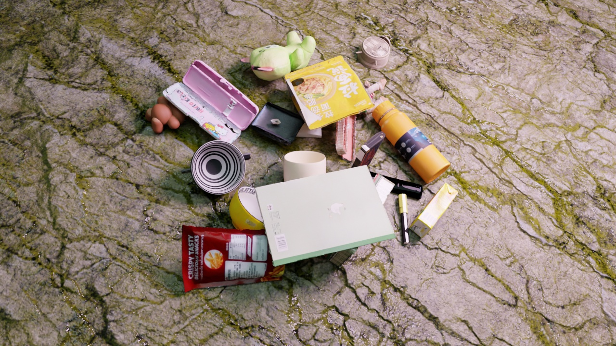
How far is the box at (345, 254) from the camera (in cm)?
97.4
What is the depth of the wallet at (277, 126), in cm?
109.0
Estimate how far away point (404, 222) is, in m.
1.04
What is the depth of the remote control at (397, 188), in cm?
108.9
